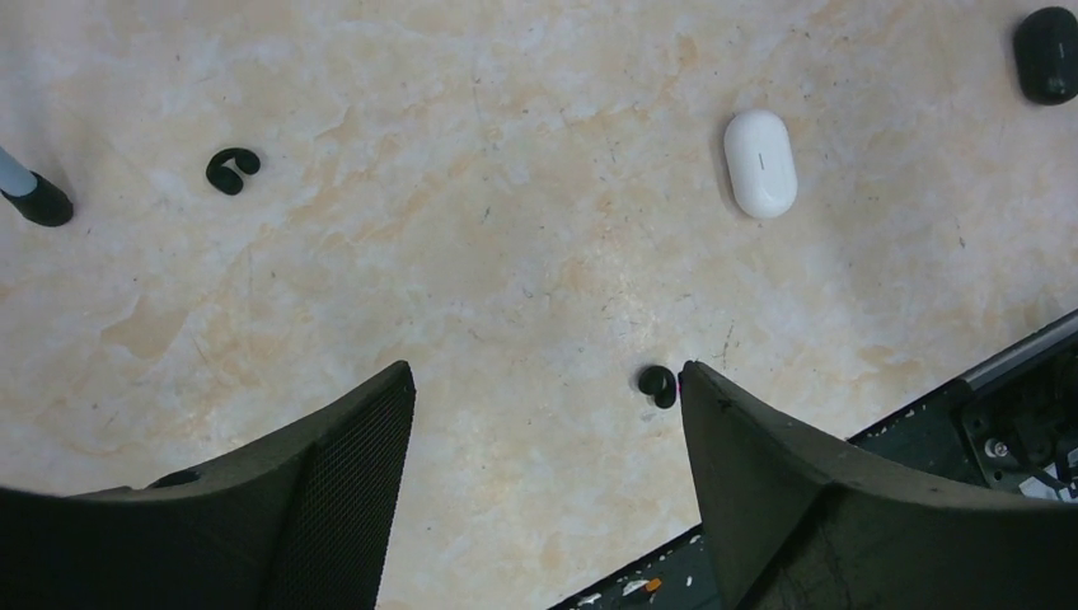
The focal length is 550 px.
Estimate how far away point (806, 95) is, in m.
0.361
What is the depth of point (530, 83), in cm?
32.6
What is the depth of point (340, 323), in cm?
30.5
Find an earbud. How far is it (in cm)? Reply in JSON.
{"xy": [226, 181], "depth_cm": 28.3}
